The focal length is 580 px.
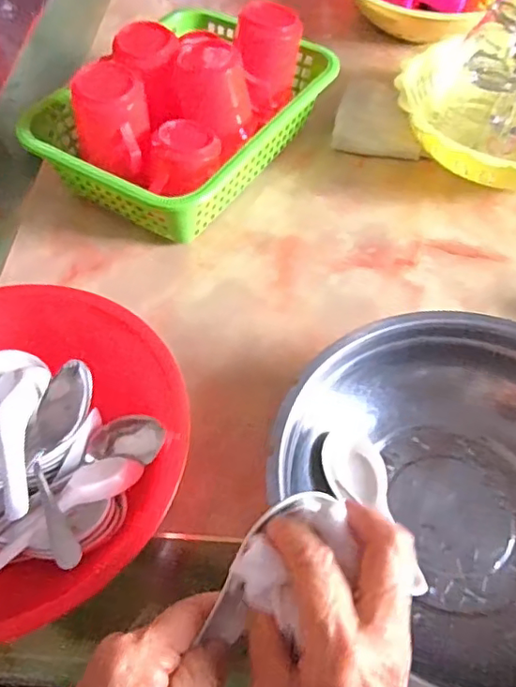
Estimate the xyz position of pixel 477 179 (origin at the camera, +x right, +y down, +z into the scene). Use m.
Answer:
(0.213, -0.160, 0.577)

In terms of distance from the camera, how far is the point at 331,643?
0.223m

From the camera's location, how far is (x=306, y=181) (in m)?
0.631

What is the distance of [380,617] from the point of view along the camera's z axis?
0.778 ft

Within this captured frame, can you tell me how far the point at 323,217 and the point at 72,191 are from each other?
0.856 feet

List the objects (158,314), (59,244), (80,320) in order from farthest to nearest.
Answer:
(59,244) → (158,314) → (80,320)

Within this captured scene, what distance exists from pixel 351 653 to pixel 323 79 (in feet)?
1.816

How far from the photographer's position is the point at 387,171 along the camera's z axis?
645 millimetres

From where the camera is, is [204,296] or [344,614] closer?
[344,614]

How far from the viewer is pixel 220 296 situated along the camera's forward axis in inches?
21.31

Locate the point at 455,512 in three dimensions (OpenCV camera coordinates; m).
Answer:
(0.143, 0.122, 0.419)

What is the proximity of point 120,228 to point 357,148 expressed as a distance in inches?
11.02

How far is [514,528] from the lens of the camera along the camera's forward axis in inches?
16.26

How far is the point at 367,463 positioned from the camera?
429mm

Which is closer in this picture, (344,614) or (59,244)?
(344,614)

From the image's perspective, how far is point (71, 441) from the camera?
393mm

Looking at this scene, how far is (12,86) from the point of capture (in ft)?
2.463

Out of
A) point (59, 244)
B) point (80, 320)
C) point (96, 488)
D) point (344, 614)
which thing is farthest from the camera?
point (59, 244)

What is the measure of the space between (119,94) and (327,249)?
23.7 cm

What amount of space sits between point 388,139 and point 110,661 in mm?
600

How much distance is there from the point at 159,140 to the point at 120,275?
12.9 centimetres

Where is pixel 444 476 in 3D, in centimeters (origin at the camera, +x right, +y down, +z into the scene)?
(13.9, 10.0, 43.4)

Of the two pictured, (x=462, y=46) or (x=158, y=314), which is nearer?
(x=158, y=314)
